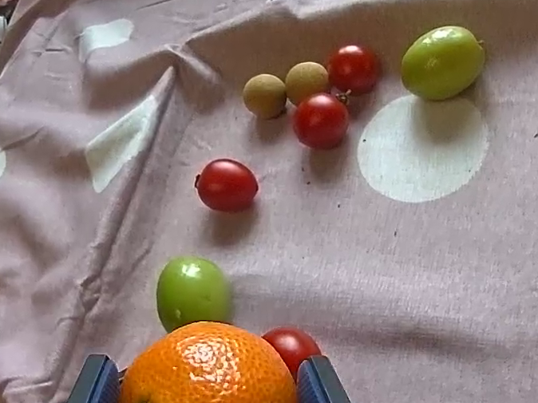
[request] In a right-to-left scan of the image, is the green apple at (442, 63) met after or before the midpoint?
[reply] Before
[request] After mirroring the image left-to-right, would the green apple sit to the right or left of the orange at (211, 384)?
[reply] Left
[request] To bring the camera into contact with one of the orange at (211, 384) or the green apple, which needs more travel?
[reply] The green apple
[request] If the only one of the green apple and the orange at (211, 384) left unmoved is the one nearest the lens, is the orange at (211, 384) left unmoved?
[reply] Yes
